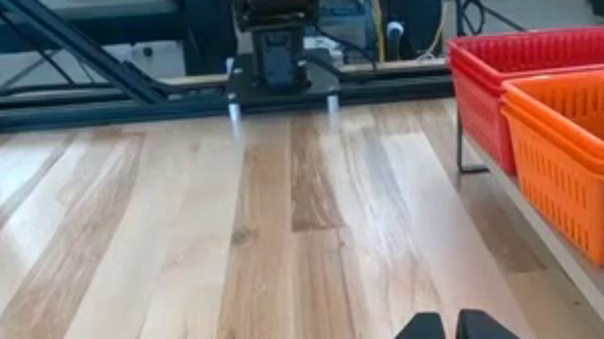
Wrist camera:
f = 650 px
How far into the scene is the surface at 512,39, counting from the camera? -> 49.4 centimetres
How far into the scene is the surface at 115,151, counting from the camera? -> 71.4 centimetres
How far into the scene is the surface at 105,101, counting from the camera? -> 84.8 centimetres
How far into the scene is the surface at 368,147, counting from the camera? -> 66.3 centimetres
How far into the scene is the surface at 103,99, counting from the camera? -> 84.8 centimetres
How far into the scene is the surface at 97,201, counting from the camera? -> 59.3 centimetres
